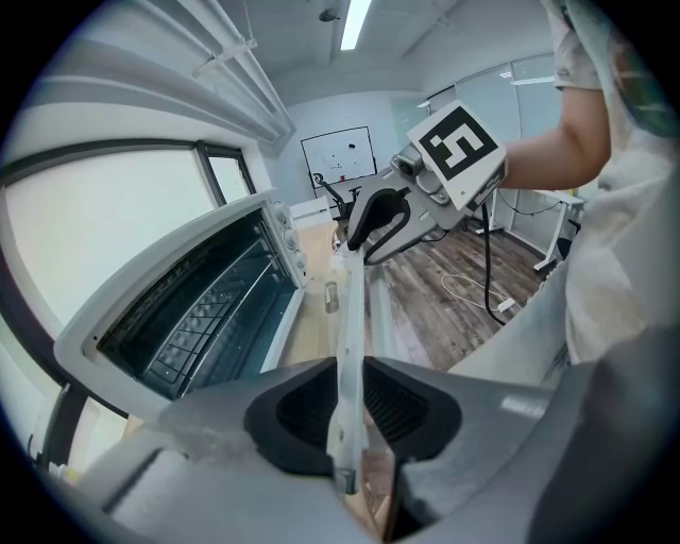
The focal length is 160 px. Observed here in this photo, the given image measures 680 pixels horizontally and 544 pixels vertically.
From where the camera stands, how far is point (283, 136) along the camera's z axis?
2.06 m

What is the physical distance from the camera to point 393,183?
0.531 ft

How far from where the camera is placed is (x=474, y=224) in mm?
1837

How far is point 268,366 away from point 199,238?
0.22 metres

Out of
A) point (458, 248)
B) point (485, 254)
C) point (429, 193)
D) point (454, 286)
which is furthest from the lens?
point (458, 248)

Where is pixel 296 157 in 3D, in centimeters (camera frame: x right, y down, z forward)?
(-76.5, -203.4, 228.2)

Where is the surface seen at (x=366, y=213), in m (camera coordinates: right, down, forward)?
(0.029, -0.080, 0.188)

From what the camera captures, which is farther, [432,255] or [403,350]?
[432,255]

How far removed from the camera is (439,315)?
105.3cm

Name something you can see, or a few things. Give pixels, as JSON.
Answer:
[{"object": "pale handle", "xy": [349, 320]}]

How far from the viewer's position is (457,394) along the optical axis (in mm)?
48

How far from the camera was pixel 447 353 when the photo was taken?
2.708 feet

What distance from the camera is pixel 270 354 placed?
26.1 cm

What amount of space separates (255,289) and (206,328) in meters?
0.17

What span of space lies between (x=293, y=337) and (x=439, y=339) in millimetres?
977

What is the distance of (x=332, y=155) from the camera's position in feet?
7.45

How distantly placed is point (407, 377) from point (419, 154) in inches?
6.90

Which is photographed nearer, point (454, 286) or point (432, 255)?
point (454, 286)
